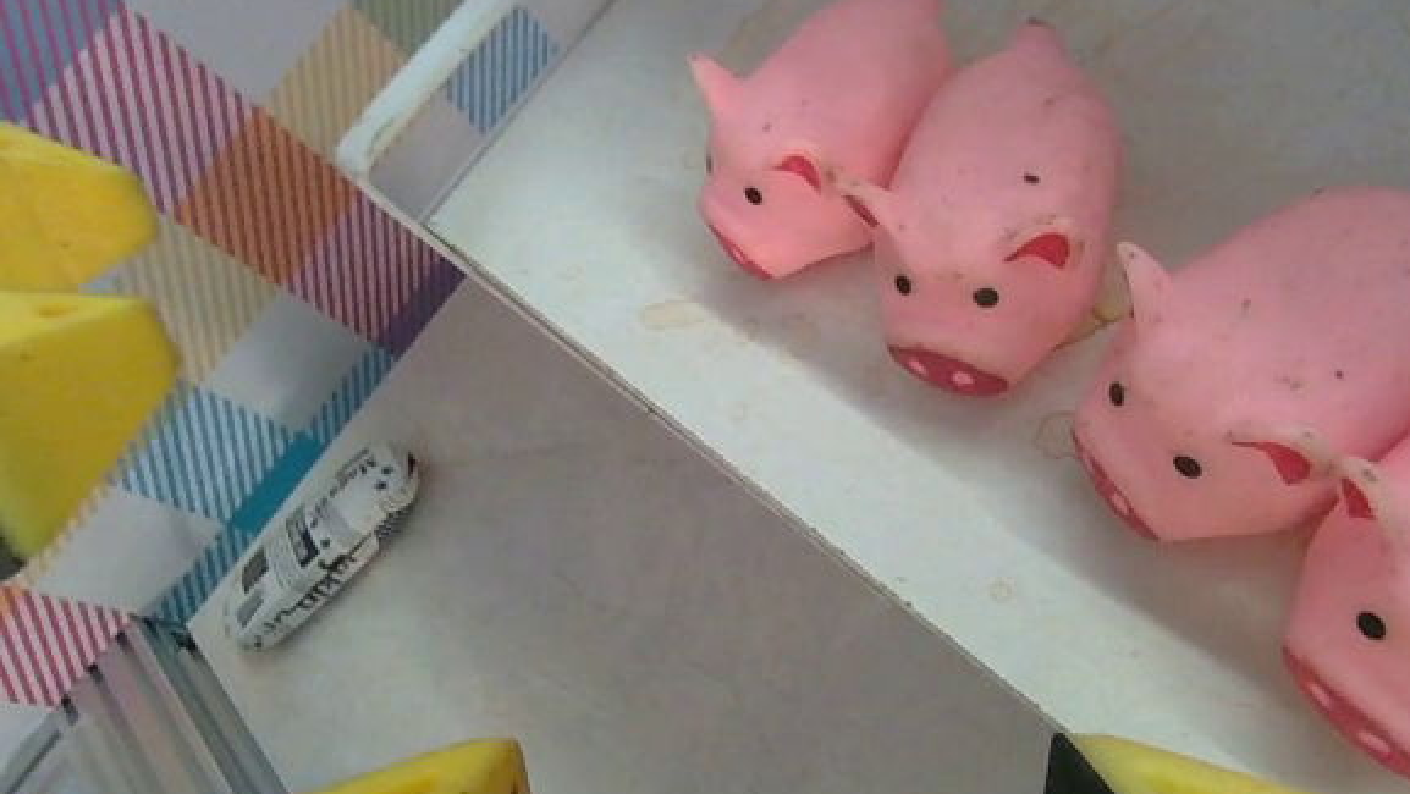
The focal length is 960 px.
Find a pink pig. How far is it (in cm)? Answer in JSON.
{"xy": [1311, 335], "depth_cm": 9.9}
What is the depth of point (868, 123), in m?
0.139
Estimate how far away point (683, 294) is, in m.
0.170
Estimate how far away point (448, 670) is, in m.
0.572
